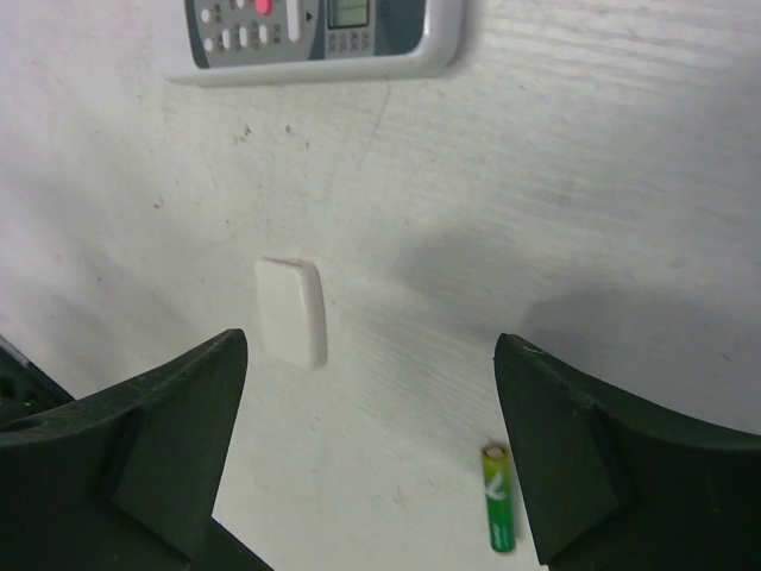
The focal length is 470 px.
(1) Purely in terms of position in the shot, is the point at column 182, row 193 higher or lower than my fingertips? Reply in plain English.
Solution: The point at column 182, row 193 is higher in the shot.
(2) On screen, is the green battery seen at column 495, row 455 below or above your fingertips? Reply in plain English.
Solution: The green battery seen at column 495, row 455 appears below the fingertips in the photo.
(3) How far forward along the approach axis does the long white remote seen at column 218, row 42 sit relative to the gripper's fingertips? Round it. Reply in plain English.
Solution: Counting only the direction the gripper points, the long white remote seen at column 218, row 42 is ahead of the jaw tips by 0.10 m.
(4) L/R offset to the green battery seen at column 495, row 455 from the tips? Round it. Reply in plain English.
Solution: The horizontal offset in the image from the tool tip to the green battery seen at column 495, row 455 is 0.05 m right.
